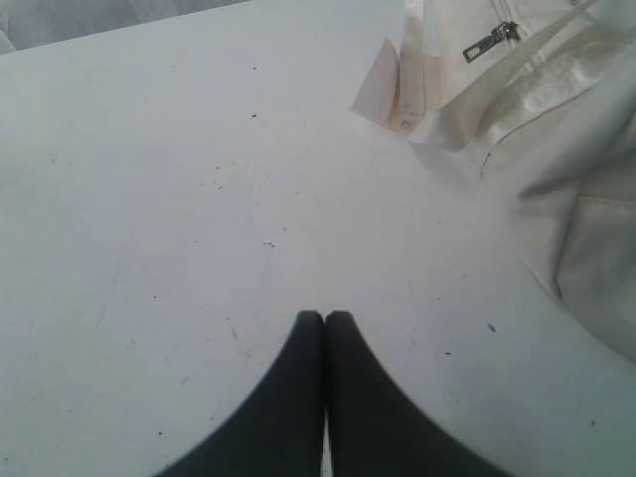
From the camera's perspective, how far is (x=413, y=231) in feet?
0.991

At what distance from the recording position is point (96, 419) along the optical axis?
0.252 meters

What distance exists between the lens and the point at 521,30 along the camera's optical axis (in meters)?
0.311

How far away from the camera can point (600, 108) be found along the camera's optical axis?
0.203 meters

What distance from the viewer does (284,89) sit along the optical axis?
1.534 feet

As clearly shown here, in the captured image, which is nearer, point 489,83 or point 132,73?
point 489,83

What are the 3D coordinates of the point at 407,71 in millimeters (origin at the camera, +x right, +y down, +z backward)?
(80, -126, -425)

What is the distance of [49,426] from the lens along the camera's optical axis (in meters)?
0.254

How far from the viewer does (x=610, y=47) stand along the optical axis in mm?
280

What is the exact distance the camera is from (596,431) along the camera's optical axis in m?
0.202

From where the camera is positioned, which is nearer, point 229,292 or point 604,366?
point 604,366

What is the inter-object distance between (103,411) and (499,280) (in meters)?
0.218

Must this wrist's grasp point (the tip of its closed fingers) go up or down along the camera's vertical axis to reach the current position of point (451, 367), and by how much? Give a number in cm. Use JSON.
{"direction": "down", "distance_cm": 4.0}

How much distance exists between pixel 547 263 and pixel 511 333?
4.0 cm

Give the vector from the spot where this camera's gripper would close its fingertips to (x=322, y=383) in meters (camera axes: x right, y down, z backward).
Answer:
(0.000, -0.001, 0.029)

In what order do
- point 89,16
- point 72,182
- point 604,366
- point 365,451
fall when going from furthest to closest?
point 89,16
point 72,182
point 604,366
point 365,451

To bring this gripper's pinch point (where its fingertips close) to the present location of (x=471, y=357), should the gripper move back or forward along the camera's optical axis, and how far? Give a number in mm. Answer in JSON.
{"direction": "forward", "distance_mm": 113}

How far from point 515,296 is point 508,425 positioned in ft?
0.221

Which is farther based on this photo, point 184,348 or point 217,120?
point 217,120

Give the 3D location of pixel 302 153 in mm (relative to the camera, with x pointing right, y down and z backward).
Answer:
(-11, -50, -387)

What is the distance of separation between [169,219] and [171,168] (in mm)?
65

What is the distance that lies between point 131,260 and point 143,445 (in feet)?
0.432

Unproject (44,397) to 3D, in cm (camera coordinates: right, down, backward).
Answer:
(-14.7, 9.8, -26.7)

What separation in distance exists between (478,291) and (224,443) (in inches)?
8.56

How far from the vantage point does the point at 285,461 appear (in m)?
0.061

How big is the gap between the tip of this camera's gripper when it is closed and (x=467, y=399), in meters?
0.132

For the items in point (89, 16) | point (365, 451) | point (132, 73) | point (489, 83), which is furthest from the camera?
point (89, 16)
